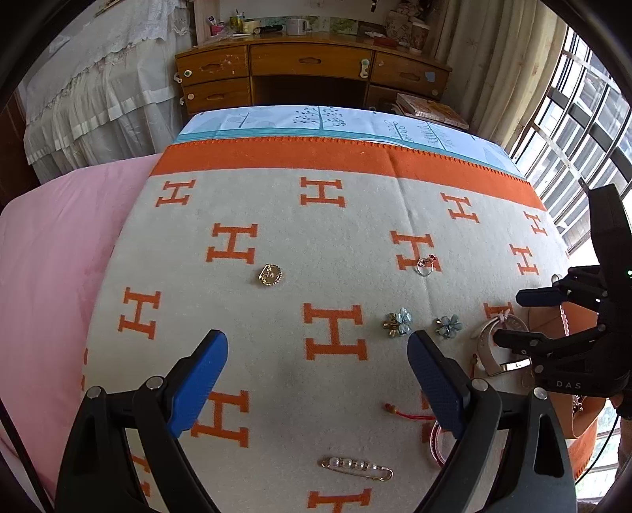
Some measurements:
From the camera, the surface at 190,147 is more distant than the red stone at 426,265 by 8.1 cm.
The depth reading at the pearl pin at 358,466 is 12.6 cm.
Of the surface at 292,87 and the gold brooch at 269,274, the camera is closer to the gold brooch at 269,274.
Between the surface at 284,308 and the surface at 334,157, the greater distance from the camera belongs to the surface at 334,157.
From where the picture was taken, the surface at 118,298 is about 17.8 cm away.
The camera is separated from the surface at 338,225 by 22.9 cm.
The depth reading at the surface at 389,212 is 24.2 cm.
